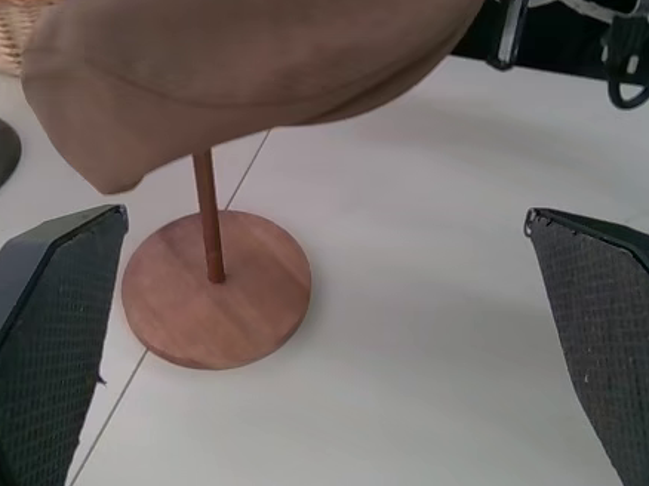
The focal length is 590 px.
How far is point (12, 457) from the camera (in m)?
0.064
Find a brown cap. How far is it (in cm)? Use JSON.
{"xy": [225, 17], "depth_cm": 23.8}
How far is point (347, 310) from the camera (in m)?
0.411
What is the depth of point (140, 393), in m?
0.362
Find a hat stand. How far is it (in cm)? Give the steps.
Position in the image: (217, 286)
Edges: (142, 342), (268, 221)
Apparent span = √((268 − 142)² + (342 − 221)²) = 175 px
Physical span ≈ 13.1 cm
Depth = focal length × physical span / apparent span = 590 × 13.1 / 175 = 44.2 cm
